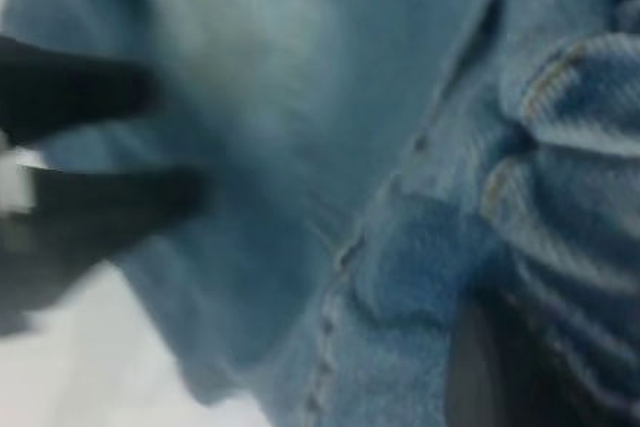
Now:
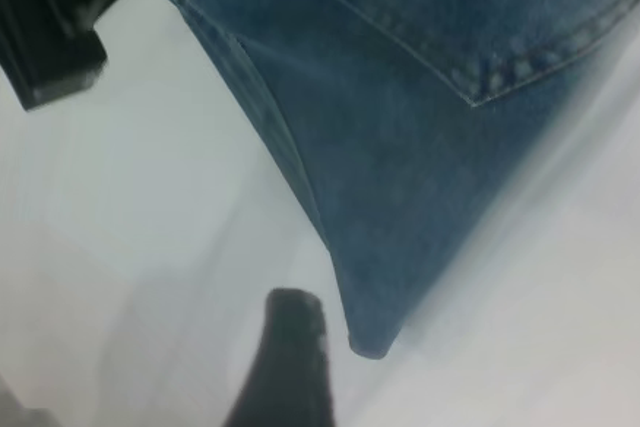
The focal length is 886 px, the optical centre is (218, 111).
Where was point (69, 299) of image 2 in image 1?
out of view
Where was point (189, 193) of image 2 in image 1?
[80, 353]
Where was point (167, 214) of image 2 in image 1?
[62, 380]
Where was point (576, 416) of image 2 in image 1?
out of view
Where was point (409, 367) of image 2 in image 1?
out of view
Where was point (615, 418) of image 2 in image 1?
out of view
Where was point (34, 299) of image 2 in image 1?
out of view
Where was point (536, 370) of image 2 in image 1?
out of view
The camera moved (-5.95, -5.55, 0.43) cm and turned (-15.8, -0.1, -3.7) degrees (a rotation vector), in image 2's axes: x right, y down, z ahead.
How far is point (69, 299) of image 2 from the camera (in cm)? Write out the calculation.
Match in image 1: out of view, so can't triangulate
Estimated depth ≈ 60.4 cm
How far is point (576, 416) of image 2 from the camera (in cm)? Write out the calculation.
Match in image 1: out of view, so can't triangulate
Estimated depth ≈ 30.1 cm
